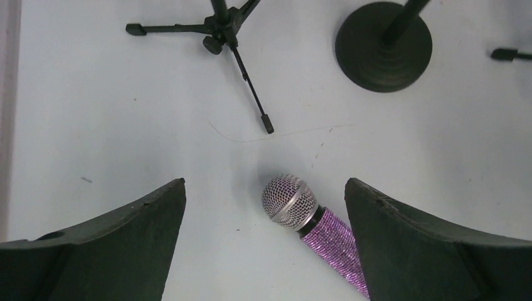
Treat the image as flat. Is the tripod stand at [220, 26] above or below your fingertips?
above

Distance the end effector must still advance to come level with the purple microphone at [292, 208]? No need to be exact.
4cm

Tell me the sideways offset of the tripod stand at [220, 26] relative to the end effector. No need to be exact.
5cm to the left

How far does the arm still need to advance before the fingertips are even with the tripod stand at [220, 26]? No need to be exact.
20cm

